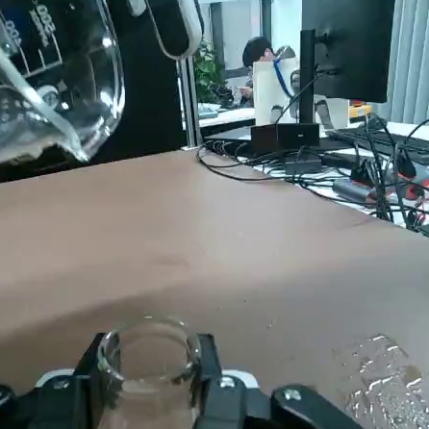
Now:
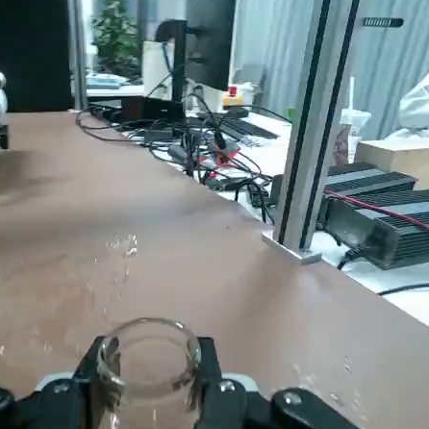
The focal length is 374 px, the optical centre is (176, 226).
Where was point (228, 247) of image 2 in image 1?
out of view
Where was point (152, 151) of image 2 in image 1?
[309, 188]
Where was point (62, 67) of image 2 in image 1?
[172, 105]
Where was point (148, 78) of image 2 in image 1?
[260, 101]
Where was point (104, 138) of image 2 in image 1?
[240, 178]
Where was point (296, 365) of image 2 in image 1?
out of view
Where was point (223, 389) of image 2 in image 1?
on the gripper
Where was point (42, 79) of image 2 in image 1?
[154, 120]
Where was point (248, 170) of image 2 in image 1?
out of view
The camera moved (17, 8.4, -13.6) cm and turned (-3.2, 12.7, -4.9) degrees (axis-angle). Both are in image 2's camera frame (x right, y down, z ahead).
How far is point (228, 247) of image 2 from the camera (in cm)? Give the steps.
Same point in image 1: out of view, so can't triangulate
Depth by eye ≈ 50.9 cm
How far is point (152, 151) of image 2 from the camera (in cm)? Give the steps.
Same point in image 1: (309, 188)
Lens distortion: small
Corrected for the turn = (309, 188) rotated by (3.2, -12.7, 4.9) degrees = (225, 177)
Disparity in x = 225 - 152 = 73 px
Pixels from centre = 225 - 176 = 49 px
Depth = (focal length × move right - pixels from centre × move ahead) / disparity = (374 × 17 - 49 × (-13.6)) / 73 = (6358 - (-666.4)) / 73 = 7024.4 / 73 = 96.2 cm
